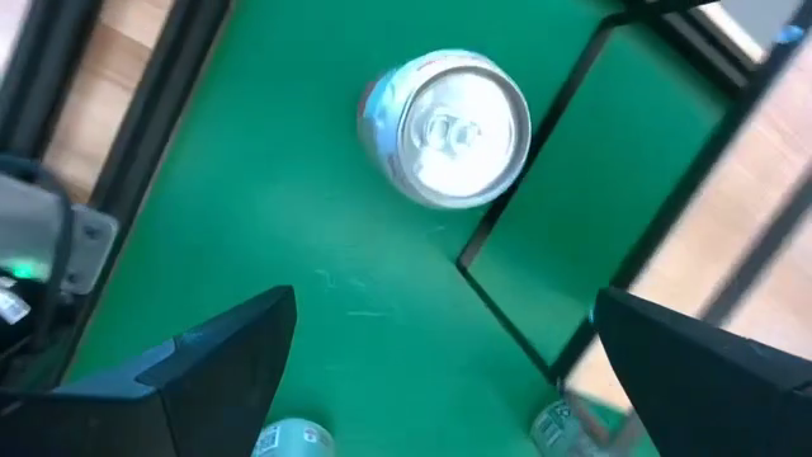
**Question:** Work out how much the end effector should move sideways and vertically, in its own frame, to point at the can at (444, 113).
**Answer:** right 0.1 in, up 1.8 in

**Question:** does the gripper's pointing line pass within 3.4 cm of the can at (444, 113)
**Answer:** no

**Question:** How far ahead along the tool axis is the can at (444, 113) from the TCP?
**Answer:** 2.5 in

